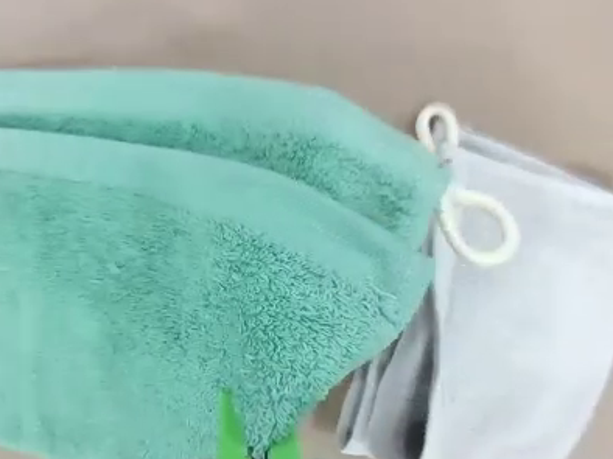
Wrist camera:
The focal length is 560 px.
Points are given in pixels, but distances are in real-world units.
[INFO] Distance (the spot at pixel x=207, y=31, the spot at pixel x=548, y=296): 227 mm
[INFO] larger camera distance the spot at pixel x=207, y=31 or the spot at pixel x=593, y=45: the spot at pixel x=593, y=45
[INFO] closest between the spot at pixel x=548, y=296 and the spot at pixel x=16, y=299: the spot at pixel x=16, y=299
[INFO] point-to-point distance the spot at pixel x=593, y=45–the spot at pixel x=369, y=80: 160 mm
[INFO] the spot at pixel x=369, y=80 range from camera: 279 mm
[INFO] viewer distance to the spot at pixel x=609, y=279: 312 mm
